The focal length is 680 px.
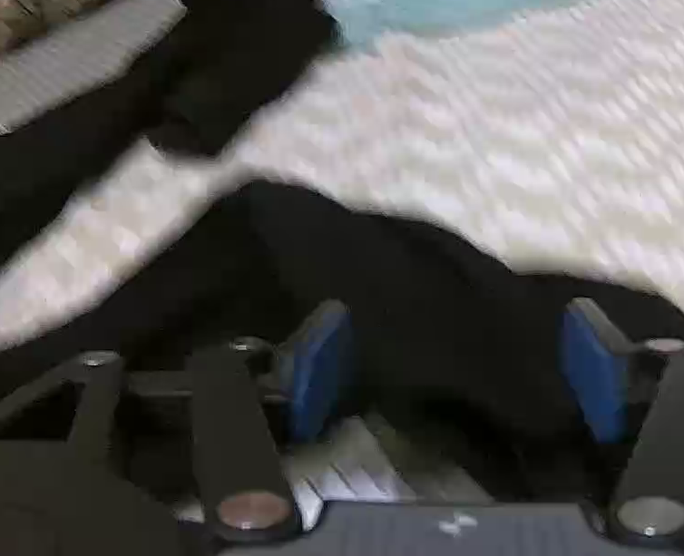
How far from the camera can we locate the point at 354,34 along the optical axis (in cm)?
42.1

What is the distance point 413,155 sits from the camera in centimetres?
31.7

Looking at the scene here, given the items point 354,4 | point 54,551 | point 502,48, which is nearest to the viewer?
point 54,551

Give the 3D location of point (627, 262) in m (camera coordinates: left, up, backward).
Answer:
(-0.101, 0.004, -0.228)

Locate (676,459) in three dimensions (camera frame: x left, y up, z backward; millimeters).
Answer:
(-34, -21, -65)

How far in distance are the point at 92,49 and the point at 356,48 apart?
0.332 meters

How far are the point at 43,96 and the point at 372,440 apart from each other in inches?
20.40

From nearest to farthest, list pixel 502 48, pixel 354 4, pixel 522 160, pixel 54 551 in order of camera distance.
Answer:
pixel 54 551 < pixel 522 160 < pixel 502 48 < pixel 354 4

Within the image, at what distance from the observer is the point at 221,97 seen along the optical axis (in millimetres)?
389

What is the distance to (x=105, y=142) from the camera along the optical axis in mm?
410

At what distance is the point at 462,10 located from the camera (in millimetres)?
400

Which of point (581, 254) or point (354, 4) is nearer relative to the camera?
point (581, 254)

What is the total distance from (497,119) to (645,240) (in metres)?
0.110

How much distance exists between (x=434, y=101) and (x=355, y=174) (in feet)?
0.207

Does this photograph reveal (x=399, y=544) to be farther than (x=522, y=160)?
No

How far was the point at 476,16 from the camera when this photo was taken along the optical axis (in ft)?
1.278

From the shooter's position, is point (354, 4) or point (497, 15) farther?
point (354, 4)

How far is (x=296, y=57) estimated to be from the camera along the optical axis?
0.404 m

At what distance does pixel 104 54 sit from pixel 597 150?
480 mm

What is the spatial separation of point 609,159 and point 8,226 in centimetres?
34.0

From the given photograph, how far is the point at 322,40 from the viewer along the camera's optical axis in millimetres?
413

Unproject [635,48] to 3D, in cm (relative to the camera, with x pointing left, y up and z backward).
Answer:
(-14.9, 11.6, -30.9)

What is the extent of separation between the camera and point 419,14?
16.33 inches
